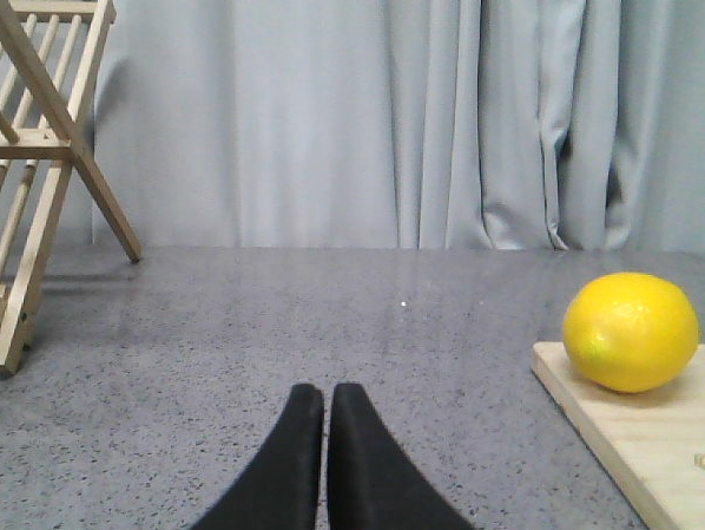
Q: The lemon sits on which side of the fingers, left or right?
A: right
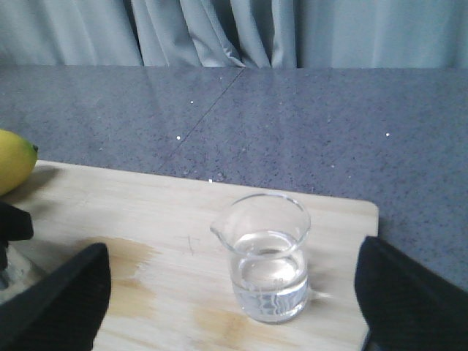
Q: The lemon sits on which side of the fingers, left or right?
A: left
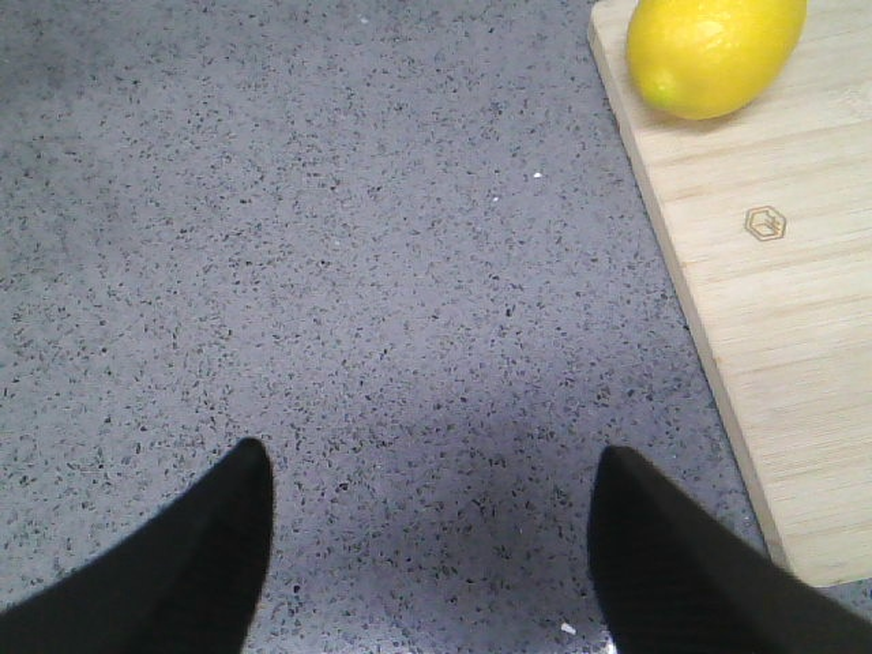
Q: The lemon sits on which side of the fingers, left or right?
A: right
